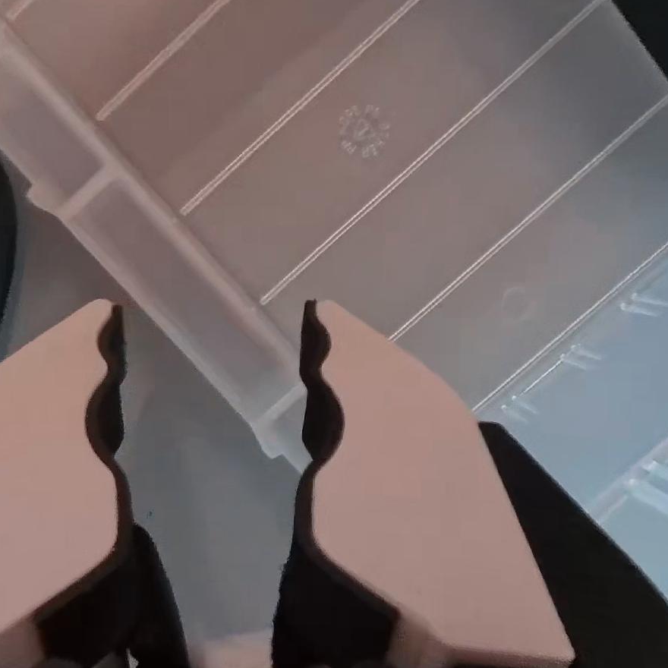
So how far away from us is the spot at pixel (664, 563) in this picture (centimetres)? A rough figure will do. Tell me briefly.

It's roughly 14 cm from the lens.

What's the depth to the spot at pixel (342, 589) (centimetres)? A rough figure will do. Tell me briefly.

Maybe 7 cm.

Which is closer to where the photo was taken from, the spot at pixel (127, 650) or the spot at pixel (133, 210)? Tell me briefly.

the spot at pixel (133, 210)

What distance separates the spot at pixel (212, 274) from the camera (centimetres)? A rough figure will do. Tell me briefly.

Around 13 cm.

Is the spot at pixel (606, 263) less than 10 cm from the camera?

No

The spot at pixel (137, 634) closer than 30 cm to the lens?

Yes

